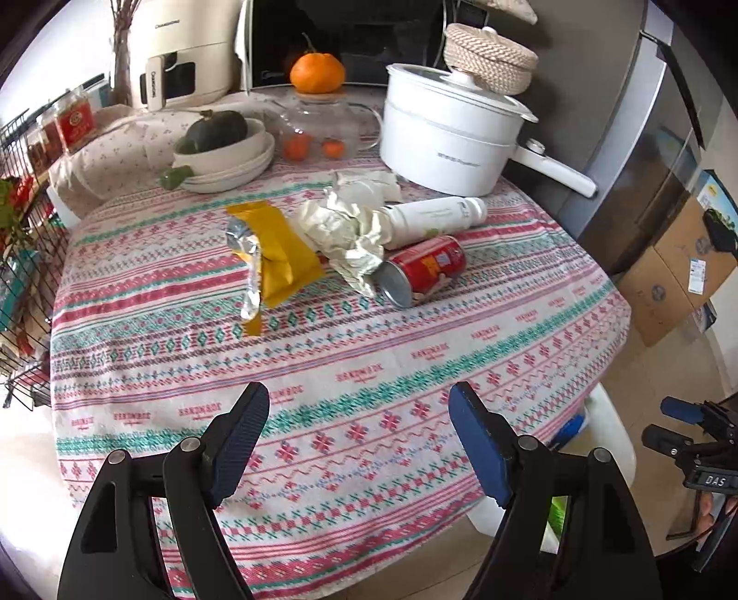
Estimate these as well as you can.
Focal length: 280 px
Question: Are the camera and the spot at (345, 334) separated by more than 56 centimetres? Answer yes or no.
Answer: No.

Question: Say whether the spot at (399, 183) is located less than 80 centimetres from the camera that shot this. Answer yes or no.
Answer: Yes.

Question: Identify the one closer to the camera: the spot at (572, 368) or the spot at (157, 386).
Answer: The spot at (157, 386).

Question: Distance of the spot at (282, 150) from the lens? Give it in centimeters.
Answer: 40.1 centimetres.

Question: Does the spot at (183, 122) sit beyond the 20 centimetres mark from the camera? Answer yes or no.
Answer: Yes.

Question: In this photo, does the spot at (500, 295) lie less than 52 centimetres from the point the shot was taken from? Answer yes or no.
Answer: Yes.

